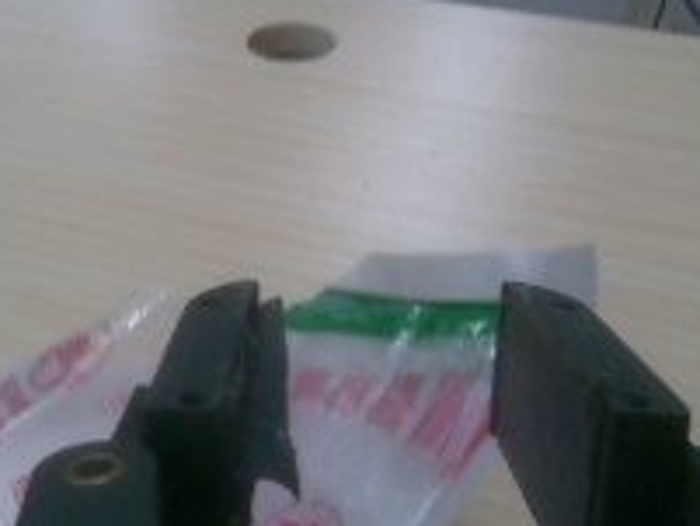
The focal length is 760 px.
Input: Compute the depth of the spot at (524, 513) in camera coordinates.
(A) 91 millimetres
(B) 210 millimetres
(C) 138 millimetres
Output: B
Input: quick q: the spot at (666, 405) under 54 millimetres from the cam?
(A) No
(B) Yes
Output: A
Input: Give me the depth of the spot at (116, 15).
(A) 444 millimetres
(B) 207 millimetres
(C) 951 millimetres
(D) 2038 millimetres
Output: A
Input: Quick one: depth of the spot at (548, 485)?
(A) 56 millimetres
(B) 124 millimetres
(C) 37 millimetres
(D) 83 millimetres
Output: D
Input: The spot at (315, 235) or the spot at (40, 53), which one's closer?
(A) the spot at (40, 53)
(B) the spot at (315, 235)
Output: B
